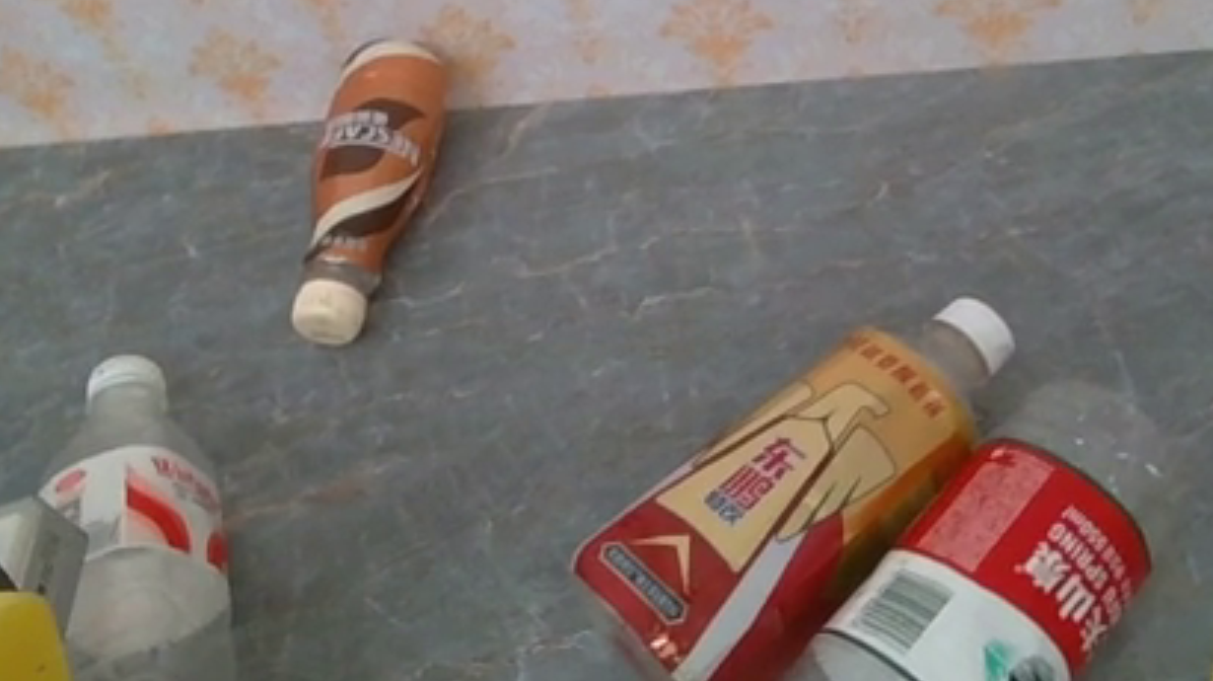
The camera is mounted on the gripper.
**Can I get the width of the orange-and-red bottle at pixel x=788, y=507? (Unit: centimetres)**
6.2 cm

